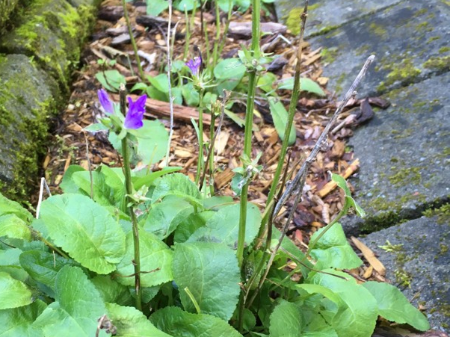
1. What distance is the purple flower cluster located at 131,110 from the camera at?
Roughly 0.61 metres from the viewpoint.
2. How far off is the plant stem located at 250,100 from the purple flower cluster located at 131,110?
Approximately 0.14 metres.
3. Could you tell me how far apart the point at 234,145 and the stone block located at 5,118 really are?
approx 0.38 metres
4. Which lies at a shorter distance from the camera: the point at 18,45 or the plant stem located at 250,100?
The plant stem located at 250,100 sits closer.
